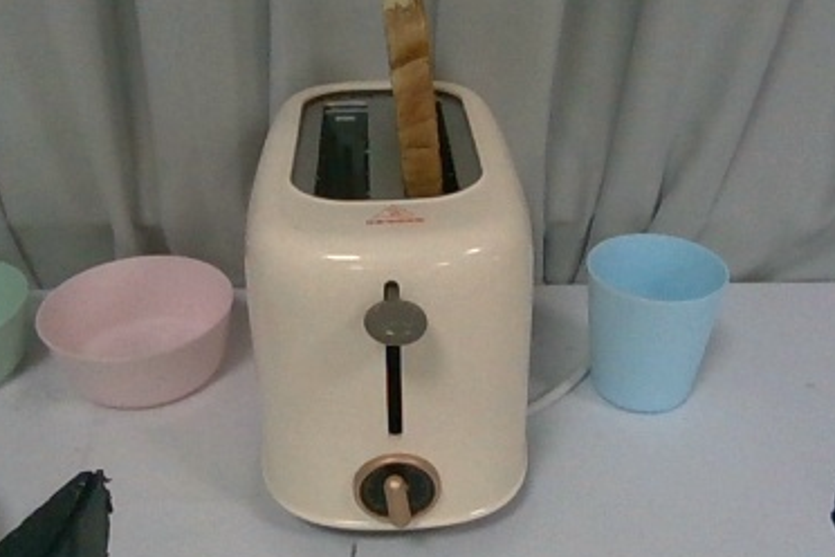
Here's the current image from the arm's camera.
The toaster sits 0.259 metres from the gripper's fingertips.
